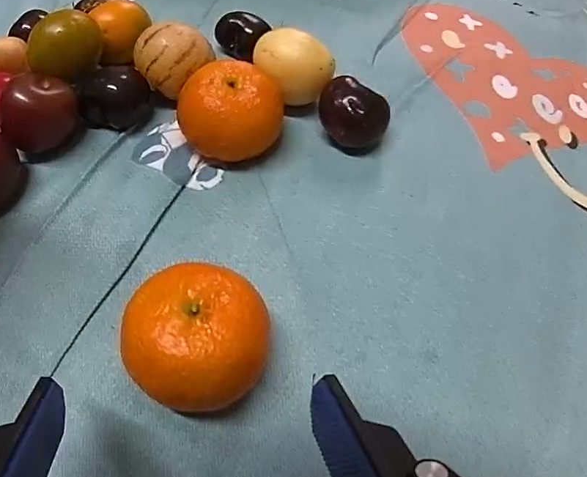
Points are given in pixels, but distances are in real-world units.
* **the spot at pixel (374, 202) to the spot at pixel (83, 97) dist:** 14.1 cm
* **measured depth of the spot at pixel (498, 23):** 26.9 cm
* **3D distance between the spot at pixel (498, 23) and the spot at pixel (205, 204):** 24.8 cm
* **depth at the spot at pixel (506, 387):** 14.9 cm
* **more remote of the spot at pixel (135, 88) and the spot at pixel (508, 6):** the spot at pixel (508, 6)
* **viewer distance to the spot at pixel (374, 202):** 18.8 cm
